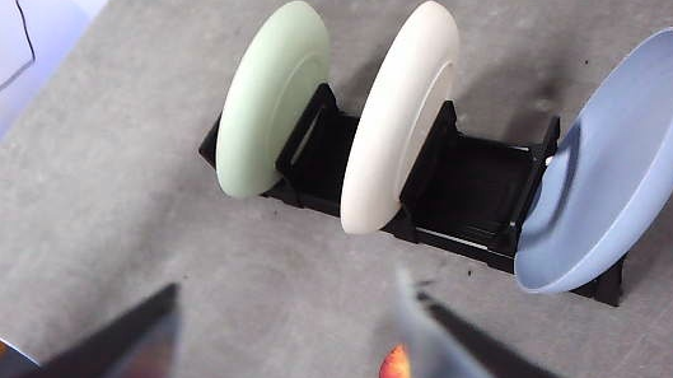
How far do the fingertips need to slide left or right to match up with the plate at pixel (x=281, y=69)?
left: 1 cm
Along the tool's pointing axis, how far past the tip is the plate at pixel (x=281, y=69)?
A. 81 cm
B. 120 cm
C. 37 cm
D. 55 cm
C
